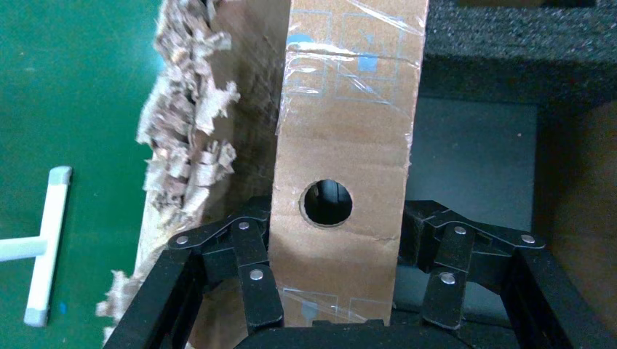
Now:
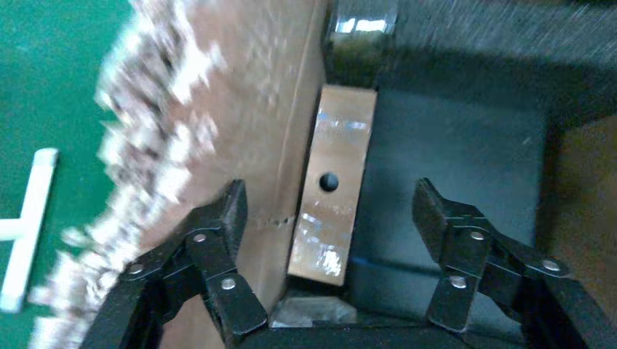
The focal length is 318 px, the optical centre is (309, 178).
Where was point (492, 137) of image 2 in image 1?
[485, 133]
